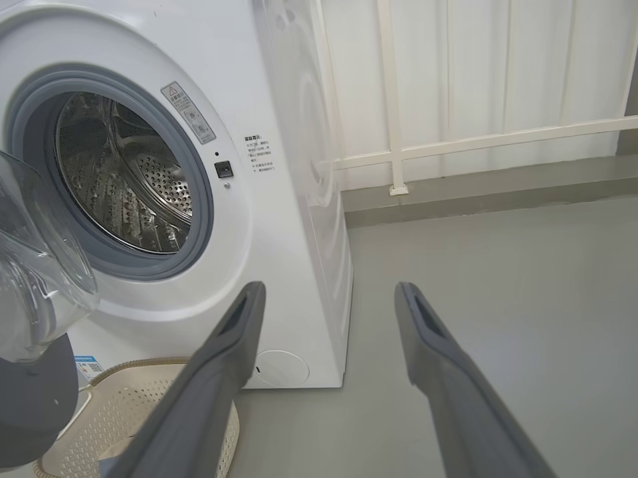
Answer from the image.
**Question:** Which one's further back, the white railing at (x=526, y=133) or the surface at (x=142, y=100)?
**Answer:** white railing at (x=526, y=133)

**Question:** how far away is the machine at (x=266, y=133) from the camera in this shot
Answer in metres. Leave out the unit.
**Answer:** 0.39

**Question:** Is it the surface at (x=418, y=154) or the surface at (x=73, y=97) that's farther from the camera?
**Answer:** surface at (x=418, y=154)

**Question:** Judge whether the surface at (x=522, y=210) lies more than 0.5 meters away from the camera. Write 1 for yes and 0 for no.
**Answer:** 1

**Question:** Looking at this photo, would you say the surface at (x=425, y=431) is nearer to the camera than the surface at (x=409, y=141)? Write 1 for yes and 0 for no.
**Answer:** 1

**Question:** How far would I have to move to get from the white railing at (x=526, y=133) to the machine at (x=266, y=133) in a straight line (metres)? Leave out the unit.
**Answer:** 1.05

